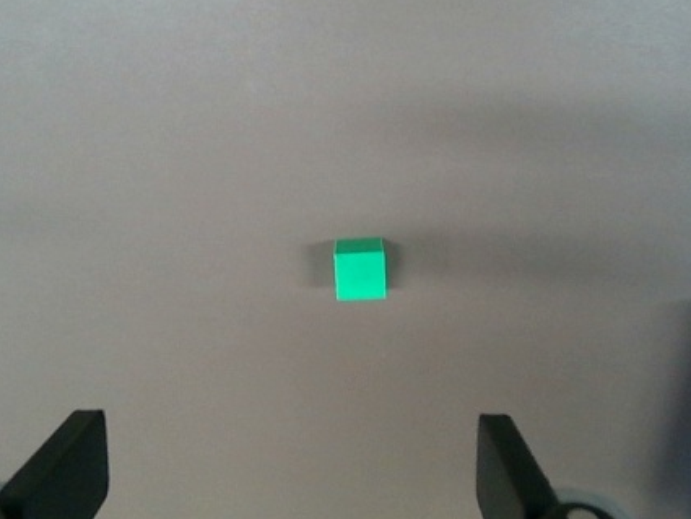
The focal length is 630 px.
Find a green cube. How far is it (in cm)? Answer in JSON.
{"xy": [358, 256], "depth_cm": 41.7}
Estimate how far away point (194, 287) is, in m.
0.444
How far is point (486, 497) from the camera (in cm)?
14.3
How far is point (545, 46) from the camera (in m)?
0.397
